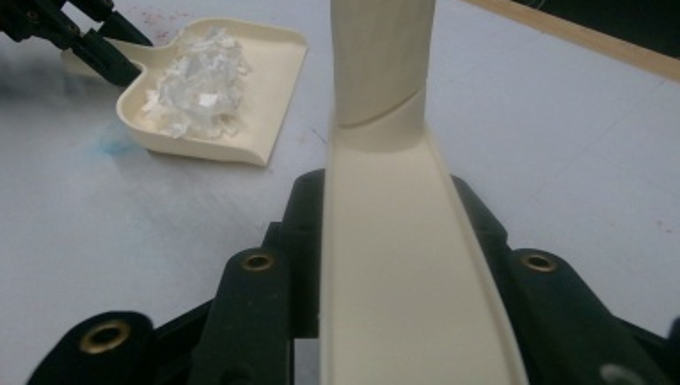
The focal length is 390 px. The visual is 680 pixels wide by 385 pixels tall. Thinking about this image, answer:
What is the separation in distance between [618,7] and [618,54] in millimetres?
1445

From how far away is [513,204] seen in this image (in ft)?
0.77

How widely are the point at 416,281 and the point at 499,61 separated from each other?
0.35 m

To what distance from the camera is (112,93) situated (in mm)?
313

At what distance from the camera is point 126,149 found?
0.874 feet

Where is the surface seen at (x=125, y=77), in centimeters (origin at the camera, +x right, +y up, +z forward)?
(-15.7, 8.4, 28.2)

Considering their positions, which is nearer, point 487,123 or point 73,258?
point 73,258

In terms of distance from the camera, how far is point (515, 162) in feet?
0.86

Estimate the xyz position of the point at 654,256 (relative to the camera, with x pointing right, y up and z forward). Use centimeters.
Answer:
(17.5, -3.6, 21.1)

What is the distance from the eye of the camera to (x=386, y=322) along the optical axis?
65 mm

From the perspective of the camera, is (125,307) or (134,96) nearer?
(125,307)

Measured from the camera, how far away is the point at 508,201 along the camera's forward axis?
0.24 m

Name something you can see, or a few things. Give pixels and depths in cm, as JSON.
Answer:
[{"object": "dustpan", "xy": [213, 98], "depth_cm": 26.7}]

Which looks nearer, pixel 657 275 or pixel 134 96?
pixel 657 275

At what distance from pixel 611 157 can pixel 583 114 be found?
51 mm

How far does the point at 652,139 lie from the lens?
280 mm

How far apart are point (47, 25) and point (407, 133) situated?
0.27 meters

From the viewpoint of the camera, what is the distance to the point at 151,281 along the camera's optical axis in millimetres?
198
